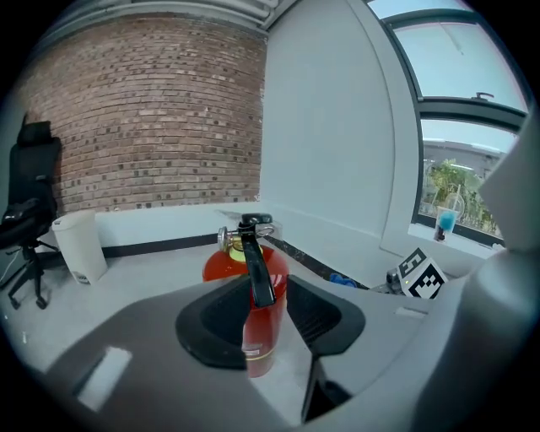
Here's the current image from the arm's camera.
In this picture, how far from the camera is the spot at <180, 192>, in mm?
871 mm
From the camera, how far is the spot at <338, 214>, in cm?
59.8 cm
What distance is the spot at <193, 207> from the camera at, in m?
0.943 m
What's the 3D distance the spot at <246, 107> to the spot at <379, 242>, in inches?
55.5 in
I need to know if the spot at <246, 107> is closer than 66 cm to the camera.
No
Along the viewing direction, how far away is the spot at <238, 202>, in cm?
115.1 cm
